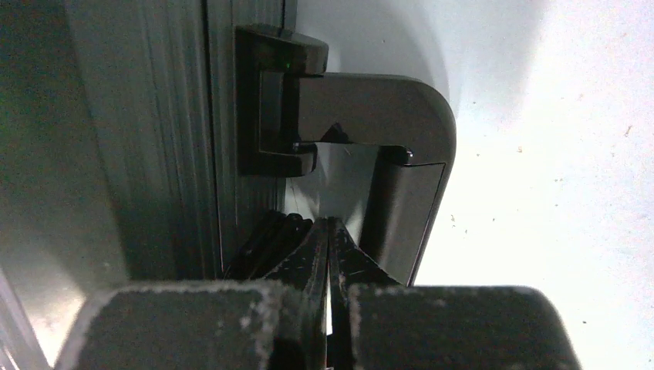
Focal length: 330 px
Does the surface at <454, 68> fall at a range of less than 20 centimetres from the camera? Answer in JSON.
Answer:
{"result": true}
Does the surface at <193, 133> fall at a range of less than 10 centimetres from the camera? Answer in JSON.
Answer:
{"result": true}
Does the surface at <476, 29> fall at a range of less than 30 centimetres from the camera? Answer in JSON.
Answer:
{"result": true}
